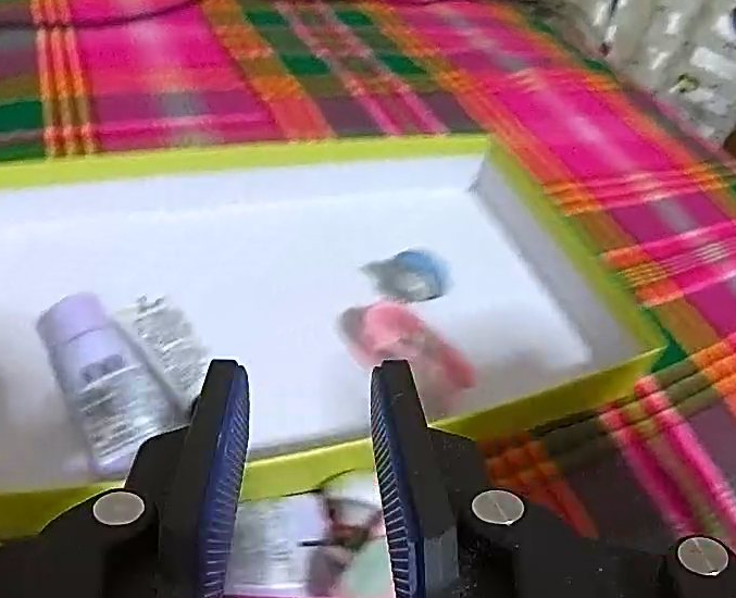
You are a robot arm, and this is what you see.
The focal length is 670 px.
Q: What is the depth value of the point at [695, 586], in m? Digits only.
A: 0.068
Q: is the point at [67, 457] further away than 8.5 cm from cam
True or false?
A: True.
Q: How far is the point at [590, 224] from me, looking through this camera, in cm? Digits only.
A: 38.4
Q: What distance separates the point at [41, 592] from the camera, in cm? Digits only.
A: 6.7
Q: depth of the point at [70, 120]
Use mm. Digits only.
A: 345
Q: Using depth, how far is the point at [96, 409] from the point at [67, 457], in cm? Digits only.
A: 2.1
